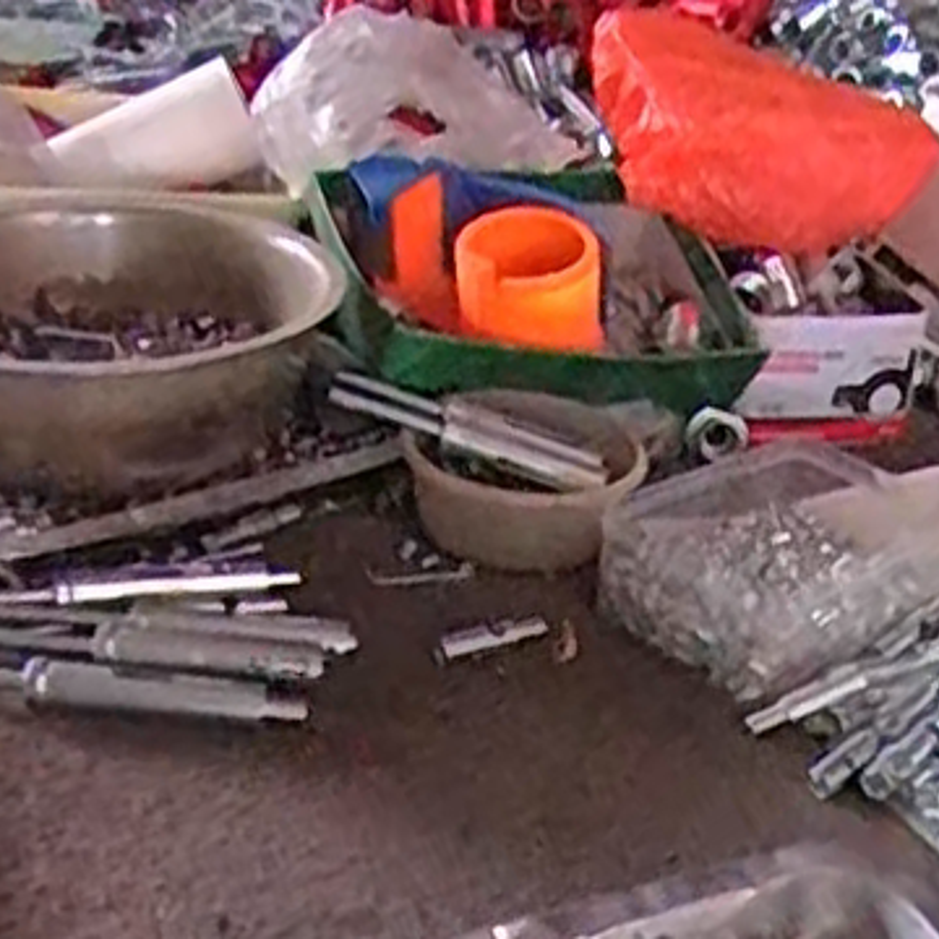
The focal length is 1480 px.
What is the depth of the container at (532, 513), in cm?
71.7
